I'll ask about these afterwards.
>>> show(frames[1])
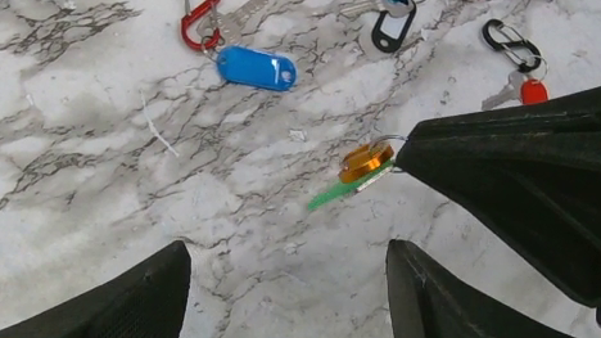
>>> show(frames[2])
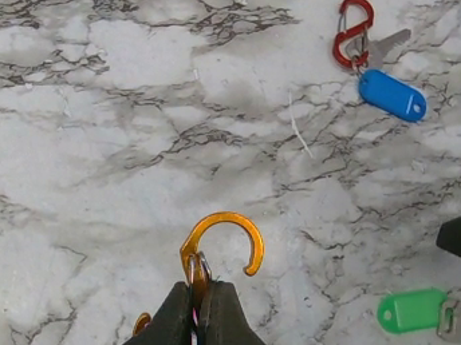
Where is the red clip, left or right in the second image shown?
right

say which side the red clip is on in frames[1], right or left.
left

